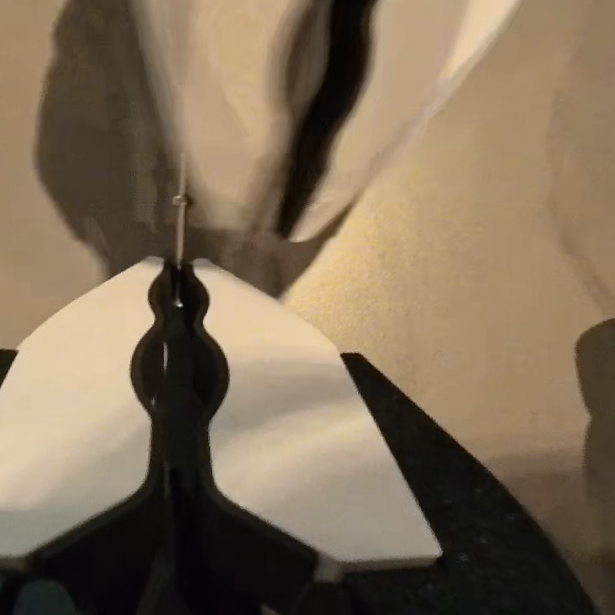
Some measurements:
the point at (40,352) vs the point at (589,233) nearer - the point at (40,352)
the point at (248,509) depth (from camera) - 6.9cm
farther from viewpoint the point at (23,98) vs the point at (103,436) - the point at (23,98)
